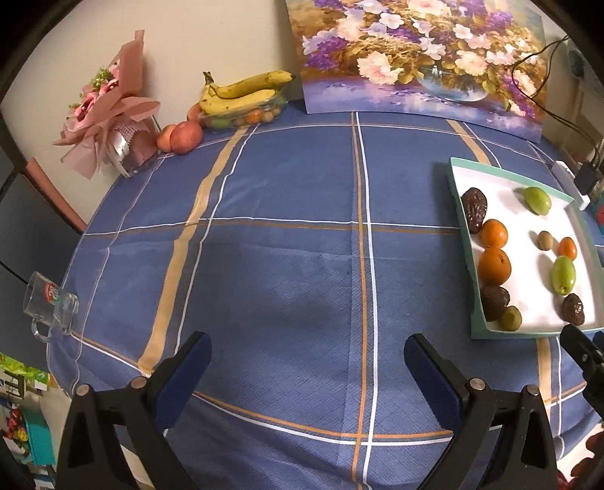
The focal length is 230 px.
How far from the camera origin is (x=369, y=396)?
0.164 m

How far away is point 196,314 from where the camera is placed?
225 millimetres

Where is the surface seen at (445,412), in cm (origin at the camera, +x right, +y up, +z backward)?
(5.2, -5.5, -6.1)

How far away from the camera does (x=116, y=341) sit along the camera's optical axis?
0.725 ft

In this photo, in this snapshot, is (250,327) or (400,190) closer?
(250,327)

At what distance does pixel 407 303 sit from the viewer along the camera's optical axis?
197mm

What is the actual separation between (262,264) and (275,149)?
21.5 cm

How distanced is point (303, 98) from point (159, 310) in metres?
0.527

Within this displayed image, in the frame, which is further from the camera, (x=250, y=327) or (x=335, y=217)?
(x=335, y=217)

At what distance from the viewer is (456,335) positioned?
6.81 inches

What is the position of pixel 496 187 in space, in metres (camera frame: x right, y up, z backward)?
(0.280, 0.114, -0.240)

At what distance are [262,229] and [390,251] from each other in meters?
0.144

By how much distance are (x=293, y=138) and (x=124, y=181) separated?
18.09 inches

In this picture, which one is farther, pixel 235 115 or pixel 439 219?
pixel 235 115

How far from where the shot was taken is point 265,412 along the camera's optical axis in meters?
0.169

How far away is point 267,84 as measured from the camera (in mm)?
356

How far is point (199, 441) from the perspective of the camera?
0.515 feet
